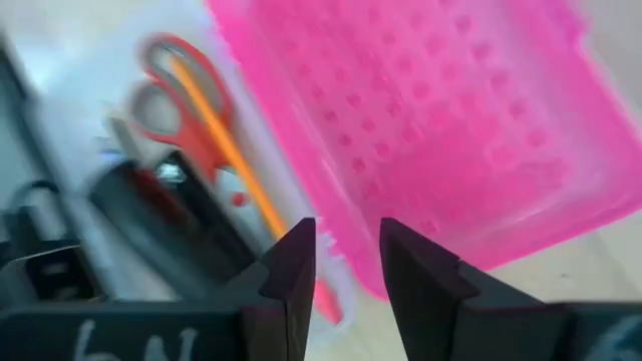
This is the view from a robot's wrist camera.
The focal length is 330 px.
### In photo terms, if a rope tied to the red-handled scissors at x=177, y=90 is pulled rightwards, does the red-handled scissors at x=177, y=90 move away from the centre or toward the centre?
toward the centre

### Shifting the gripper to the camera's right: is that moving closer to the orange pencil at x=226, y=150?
no

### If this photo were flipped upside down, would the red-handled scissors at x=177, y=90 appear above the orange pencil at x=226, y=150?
no

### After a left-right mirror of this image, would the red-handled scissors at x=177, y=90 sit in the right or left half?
right

